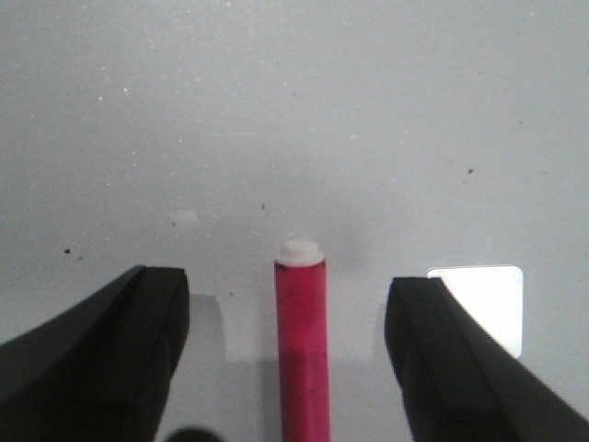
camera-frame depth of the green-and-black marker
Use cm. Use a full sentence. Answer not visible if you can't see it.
not visible
